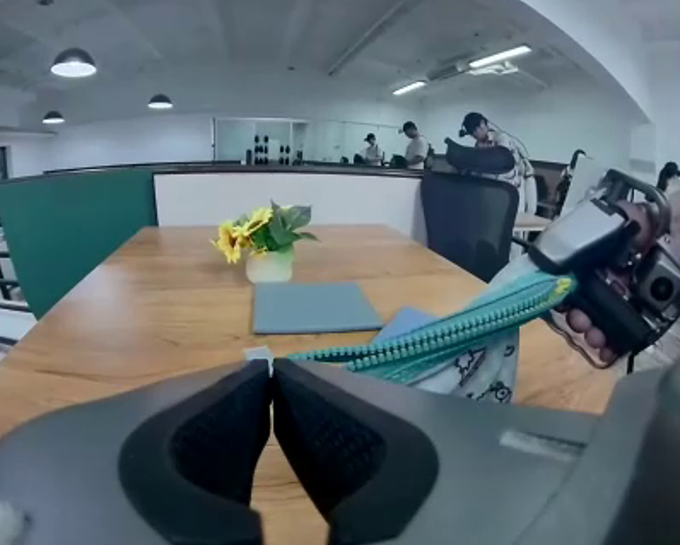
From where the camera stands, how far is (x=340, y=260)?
706 millimetres

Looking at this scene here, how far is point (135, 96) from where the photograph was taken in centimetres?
326.4

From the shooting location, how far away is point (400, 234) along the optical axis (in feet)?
3.276

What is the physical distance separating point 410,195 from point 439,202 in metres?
0.133

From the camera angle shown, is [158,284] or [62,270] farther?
[62,270]

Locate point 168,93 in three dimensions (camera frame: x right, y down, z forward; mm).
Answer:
(-3227, -3515, 3503)

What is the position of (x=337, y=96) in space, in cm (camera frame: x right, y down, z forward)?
(10.2, -354.0, 453.9)

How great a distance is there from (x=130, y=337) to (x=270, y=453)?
0.913 ft

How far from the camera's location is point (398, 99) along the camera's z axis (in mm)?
4891

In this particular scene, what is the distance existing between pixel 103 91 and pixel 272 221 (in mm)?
6152

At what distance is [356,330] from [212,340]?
23.1 centimetres

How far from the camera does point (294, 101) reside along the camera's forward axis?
4.356 m

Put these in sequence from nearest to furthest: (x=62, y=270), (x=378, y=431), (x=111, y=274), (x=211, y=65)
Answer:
(x=378, y=431) → (x=111, y=274) → (x=62, y=270) → (x=211, y=65)

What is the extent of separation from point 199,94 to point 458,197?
518.6 cm

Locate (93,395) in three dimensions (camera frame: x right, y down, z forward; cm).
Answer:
(-28.8, 17.0, 21.6)

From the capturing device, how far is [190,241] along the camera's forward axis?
27.41 inches

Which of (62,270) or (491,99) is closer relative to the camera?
(62,270)

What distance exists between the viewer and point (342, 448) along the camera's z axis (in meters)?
0.076

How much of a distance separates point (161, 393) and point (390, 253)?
758mm

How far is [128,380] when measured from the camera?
0.255m

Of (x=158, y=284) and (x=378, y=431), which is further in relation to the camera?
(x=158, y=284)

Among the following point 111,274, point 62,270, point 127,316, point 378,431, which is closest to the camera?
point 378,431

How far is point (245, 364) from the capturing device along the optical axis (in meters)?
0.101
